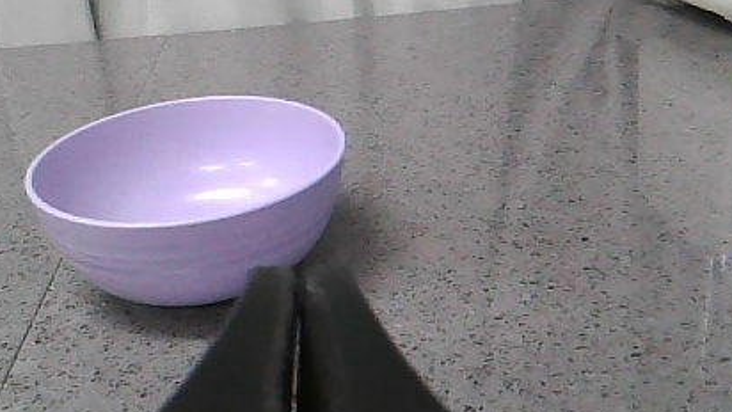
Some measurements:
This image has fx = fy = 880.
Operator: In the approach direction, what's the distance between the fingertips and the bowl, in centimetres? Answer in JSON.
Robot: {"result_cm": 27.8}
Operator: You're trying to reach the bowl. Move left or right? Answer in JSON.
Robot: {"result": "left"}
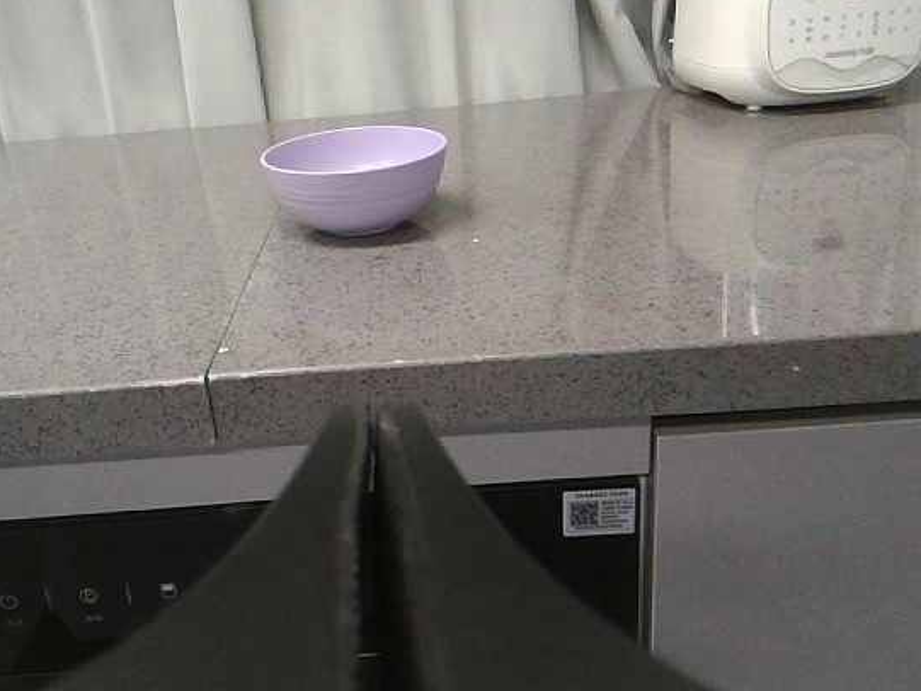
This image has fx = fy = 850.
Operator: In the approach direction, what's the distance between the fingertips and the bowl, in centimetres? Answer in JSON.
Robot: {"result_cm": 42.4}
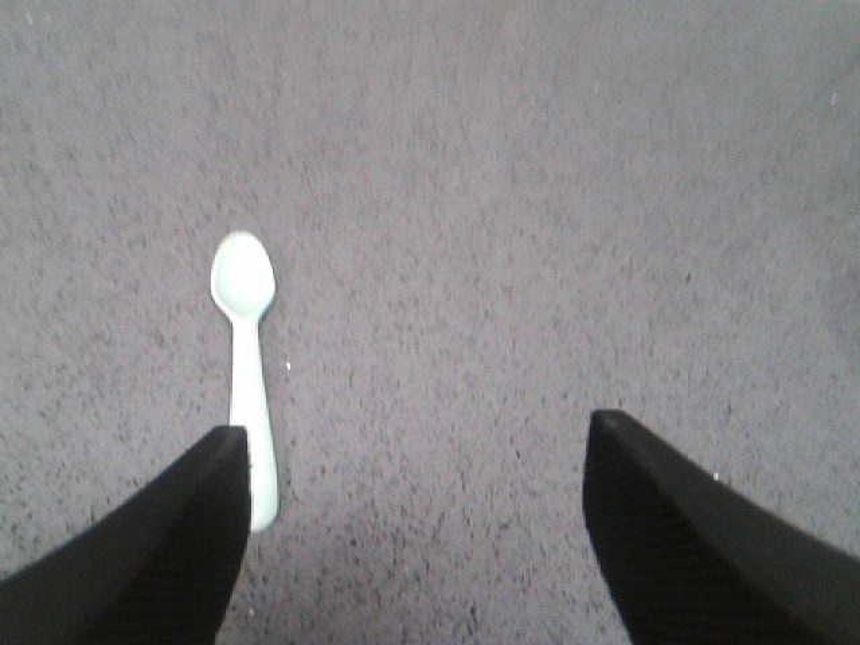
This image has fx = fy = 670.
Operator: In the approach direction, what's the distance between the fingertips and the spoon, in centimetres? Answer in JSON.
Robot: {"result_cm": 23.1}
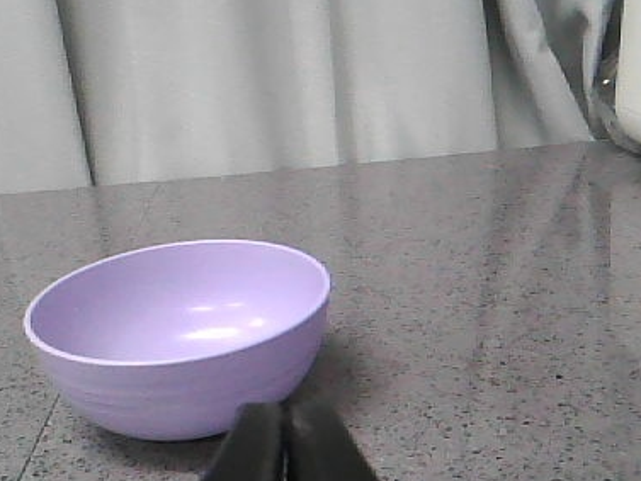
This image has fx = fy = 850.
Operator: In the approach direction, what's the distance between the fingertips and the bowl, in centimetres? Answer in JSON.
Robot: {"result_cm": 27.8}
